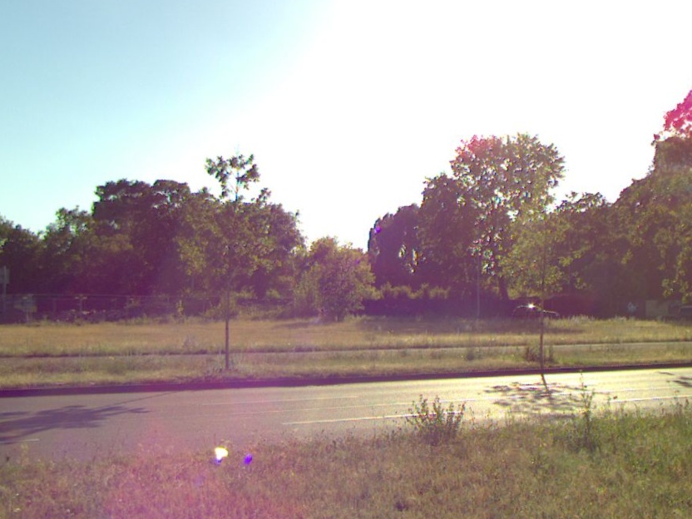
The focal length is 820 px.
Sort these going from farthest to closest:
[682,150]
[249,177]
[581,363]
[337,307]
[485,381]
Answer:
[337,307] → [682,150] → [581,363] → [249,177] → [485,381]

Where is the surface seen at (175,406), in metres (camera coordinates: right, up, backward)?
(-2.70, -2.24, -12.86)

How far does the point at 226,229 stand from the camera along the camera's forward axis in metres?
18.0

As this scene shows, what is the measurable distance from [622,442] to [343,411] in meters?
5.43

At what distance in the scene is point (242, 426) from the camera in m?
10.3

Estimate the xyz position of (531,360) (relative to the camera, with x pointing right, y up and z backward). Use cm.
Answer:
(482, -255, -2131)

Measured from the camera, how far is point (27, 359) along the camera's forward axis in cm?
1938

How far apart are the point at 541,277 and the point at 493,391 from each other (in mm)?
9649

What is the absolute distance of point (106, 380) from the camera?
1581cm

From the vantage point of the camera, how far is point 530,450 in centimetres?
627

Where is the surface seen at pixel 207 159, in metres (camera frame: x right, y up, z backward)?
(-3.07, 2.11, -18.11)

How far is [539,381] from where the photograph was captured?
1688 centimetres

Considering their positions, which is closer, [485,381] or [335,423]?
[335,423]

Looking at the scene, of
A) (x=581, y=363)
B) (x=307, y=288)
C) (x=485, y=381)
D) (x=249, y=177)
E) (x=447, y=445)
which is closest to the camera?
(x=447, y=445)

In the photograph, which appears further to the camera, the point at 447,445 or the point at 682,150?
the point at 682,150

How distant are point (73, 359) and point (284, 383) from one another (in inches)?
229

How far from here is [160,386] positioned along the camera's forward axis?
16086 mm

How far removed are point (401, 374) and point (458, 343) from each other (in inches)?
416

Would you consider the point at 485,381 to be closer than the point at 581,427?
No

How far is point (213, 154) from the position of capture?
60.3ft

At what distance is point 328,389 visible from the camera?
1549 cm

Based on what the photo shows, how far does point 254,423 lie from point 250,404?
268 cm

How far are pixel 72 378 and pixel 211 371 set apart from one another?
2.84 m
